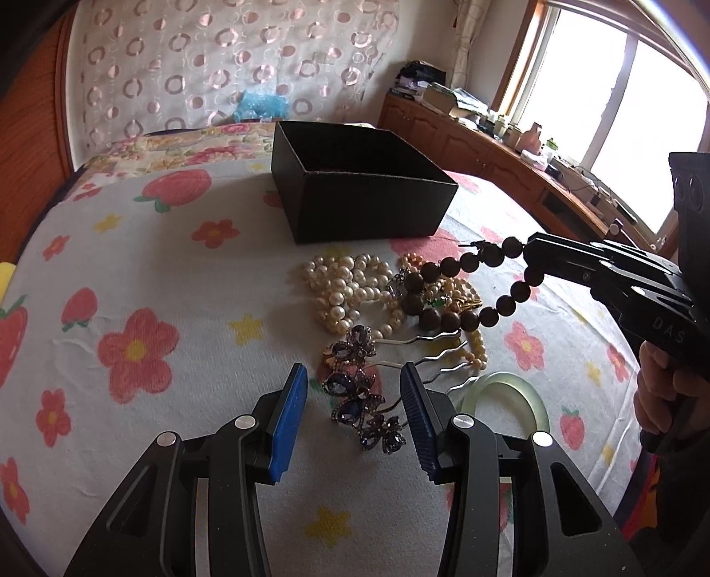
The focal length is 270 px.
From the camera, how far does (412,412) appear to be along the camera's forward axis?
94 millimetres

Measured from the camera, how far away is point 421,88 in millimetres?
1520

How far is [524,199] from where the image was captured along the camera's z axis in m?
1.097

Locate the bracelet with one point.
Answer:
(448,266)

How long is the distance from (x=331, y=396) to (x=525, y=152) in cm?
152.1

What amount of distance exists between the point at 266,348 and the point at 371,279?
0.260 ft

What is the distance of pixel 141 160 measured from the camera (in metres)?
0.714

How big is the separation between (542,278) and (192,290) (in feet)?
0.678

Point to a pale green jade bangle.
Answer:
(510, 395)

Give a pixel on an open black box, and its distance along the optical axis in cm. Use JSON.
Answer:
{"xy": [364, 191], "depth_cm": 17.0}

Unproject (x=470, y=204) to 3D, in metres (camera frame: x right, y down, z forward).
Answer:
(0.151, -0.127, 0.317)

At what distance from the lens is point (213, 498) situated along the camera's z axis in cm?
4.5

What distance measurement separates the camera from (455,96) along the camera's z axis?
1225 millimetres

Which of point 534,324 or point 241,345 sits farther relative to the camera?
point 534,324

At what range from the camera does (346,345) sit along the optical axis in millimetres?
127

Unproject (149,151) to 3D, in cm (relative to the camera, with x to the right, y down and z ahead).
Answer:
(-85.9, -63.2, 76.7)

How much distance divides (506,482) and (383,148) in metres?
0.314

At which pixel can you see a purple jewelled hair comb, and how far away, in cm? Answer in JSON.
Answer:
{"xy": [360, 391], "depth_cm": 11.8}

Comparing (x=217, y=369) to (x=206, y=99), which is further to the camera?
(x=206, y=99)

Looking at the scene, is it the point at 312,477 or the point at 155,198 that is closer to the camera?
the point at 312,477

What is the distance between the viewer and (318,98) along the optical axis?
1592mm

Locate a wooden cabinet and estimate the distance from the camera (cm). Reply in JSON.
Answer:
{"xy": [488, 151], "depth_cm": 119.2}
